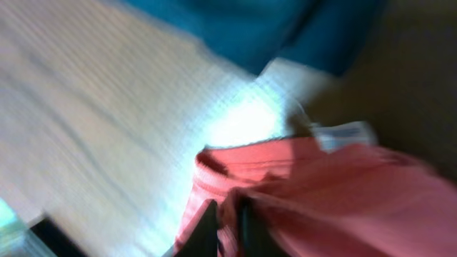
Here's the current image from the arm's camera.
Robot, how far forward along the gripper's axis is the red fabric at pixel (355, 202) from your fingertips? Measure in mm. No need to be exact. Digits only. 16
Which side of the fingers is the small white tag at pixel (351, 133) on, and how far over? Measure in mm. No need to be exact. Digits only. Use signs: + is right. +63
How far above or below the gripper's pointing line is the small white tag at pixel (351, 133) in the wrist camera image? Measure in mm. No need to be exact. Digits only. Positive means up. +18
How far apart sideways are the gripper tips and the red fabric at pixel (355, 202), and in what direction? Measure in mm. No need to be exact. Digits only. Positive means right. +64
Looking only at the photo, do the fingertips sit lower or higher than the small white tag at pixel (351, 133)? lower
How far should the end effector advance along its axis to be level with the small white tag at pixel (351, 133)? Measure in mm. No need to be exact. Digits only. 35
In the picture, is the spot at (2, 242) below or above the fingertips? below
